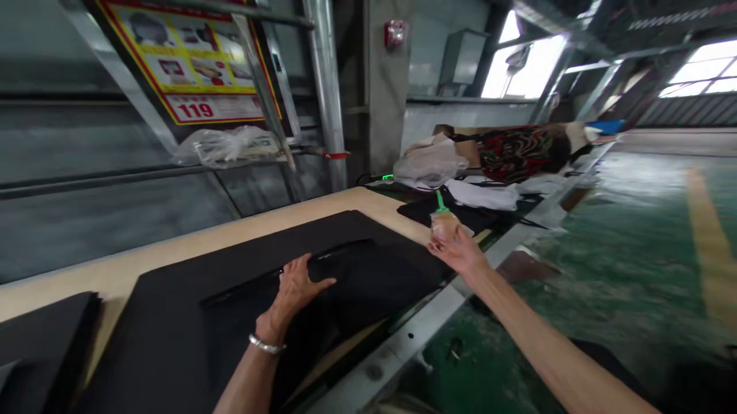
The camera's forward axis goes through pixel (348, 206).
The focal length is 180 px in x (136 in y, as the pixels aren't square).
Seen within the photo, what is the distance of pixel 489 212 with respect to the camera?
61.3cm

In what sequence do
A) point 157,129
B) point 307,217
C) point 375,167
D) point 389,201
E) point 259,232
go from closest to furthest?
point 259,232 < point 307,217 < point 389,201 < point 157,129 < point 375,167

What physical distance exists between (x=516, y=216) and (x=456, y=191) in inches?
8.41

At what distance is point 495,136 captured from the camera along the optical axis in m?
0.73

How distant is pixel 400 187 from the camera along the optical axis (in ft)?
3.02

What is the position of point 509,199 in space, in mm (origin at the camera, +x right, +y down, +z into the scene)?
(501, -31, 576)

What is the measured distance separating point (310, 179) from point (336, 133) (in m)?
0.81

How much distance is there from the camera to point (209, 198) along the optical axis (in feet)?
4.15

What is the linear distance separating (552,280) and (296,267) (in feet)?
4.75

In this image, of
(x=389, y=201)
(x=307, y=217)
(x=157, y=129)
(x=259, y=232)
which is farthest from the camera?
(x=157, y=129)

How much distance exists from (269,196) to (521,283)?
6.367 ft

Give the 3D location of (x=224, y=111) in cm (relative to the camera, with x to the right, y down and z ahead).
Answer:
(-62.0, -63.8, 92.6)

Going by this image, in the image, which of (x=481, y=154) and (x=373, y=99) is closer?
(x=481, y=154)

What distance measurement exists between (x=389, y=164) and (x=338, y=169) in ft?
1.18

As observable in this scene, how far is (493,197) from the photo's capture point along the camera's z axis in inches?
24.13

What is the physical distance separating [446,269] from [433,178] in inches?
25.45

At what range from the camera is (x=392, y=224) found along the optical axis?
0.57 meters

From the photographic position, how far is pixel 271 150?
0.73 metres

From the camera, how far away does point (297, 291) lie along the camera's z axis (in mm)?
320

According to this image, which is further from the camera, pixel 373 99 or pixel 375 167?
pixel 375 167

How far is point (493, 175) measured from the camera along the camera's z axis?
0.79 m

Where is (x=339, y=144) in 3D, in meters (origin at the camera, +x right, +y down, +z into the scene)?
(-0.050, -0.474, 1.042)
